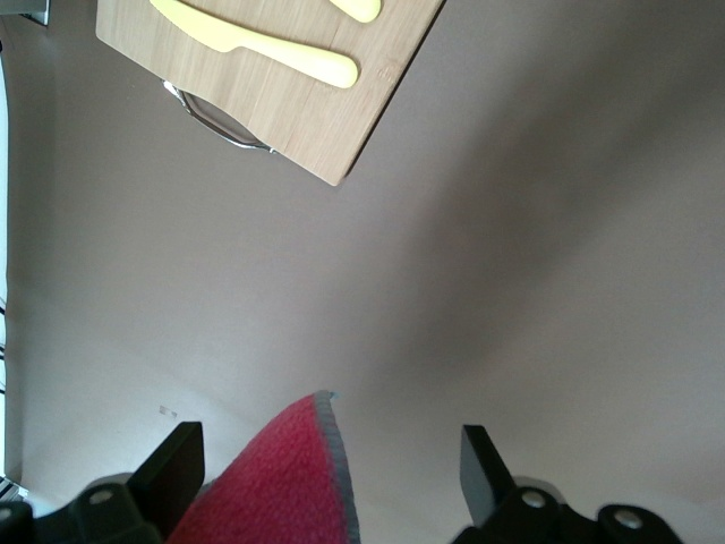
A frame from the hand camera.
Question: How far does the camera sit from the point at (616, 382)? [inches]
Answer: Its depth is about 16.6in.

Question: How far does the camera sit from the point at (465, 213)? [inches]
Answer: Its depth is about 14.7in.

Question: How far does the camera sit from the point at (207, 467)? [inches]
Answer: Its depth is about 28.8in.

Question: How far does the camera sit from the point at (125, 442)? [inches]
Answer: Its depth is about 30.2in.

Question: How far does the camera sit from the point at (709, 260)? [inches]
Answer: Its depth is about 13.4in.

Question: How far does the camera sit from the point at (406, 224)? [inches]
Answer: Its depth is about 15.5in.

